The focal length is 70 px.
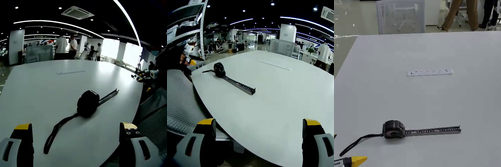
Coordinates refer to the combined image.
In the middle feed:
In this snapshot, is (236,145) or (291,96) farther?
(291,96)

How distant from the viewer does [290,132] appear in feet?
0.552

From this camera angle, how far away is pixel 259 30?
5561mm

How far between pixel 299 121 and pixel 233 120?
0.757ft

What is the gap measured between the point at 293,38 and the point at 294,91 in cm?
561.4

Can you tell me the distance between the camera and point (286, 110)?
245 mm

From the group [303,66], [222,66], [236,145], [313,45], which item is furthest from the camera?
[313,45]

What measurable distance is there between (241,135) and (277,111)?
150 millimetres

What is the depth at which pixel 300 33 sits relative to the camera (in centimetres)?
424.7

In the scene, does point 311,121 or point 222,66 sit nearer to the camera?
point 311,121

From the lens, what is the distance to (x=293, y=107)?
25.2 cm

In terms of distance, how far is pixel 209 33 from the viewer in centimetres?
458.9

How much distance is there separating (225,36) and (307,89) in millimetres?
7358

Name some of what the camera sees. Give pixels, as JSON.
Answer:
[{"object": "grey mesh chair", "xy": [174, 101]}]

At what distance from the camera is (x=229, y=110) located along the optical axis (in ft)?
0.823

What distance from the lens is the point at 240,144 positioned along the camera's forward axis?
0.152 meters

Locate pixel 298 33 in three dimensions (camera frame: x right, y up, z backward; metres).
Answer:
(4.143, 4.588, -4.450)

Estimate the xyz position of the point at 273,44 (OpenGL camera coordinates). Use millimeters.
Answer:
(420, 734, -1187)
